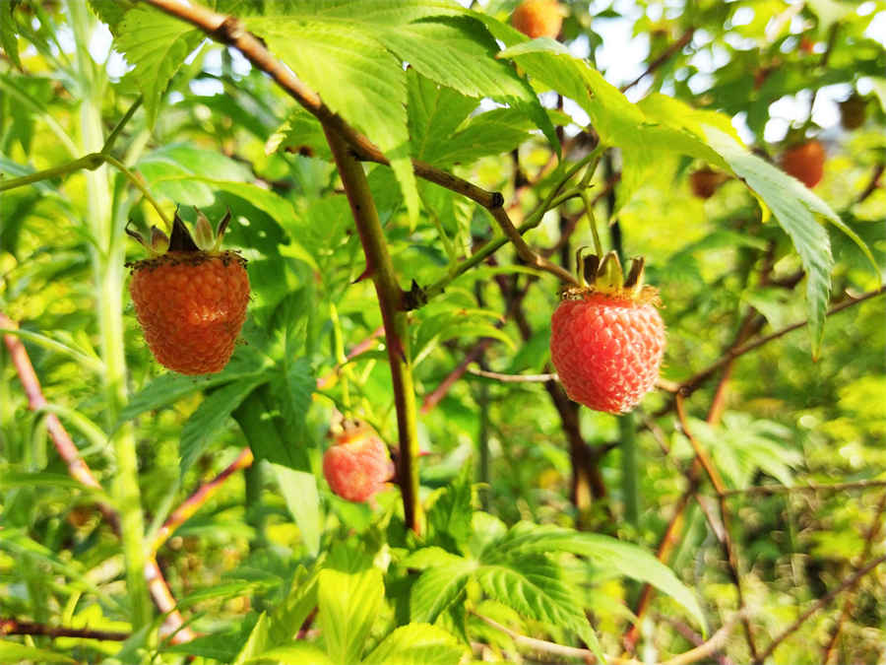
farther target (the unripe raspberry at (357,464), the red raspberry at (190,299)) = the unripe raspberry
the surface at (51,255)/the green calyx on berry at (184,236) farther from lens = the surface at (51,255)
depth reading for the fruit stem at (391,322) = 14.4 cm
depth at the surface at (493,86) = 12.2 cm
